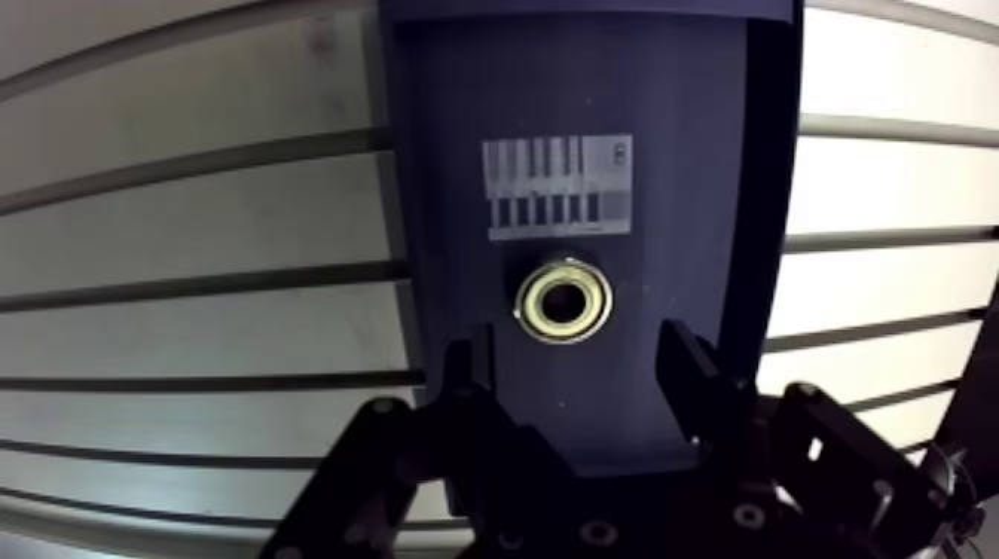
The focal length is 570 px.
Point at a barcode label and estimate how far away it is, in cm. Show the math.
Location: (561, 186)
Opposite edges: (484, 190), (630, 183)
Apparent size = √((630 - 484)² + (190 - 183)²) = 146 px
Physical size ≈ 5.0 cm
Distance = focal length × physical size / apparent size = 570 × 5.0 / 146 = 19.5 cm
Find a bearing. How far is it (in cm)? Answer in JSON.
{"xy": [562, 301], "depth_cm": 20.3}
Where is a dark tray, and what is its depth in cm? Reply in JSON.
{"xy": [445, 179], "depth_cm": 18.7}
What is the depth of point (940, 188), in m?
0.19
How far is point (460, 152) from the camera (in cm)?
18.3
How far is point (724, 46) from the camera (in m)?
0.17
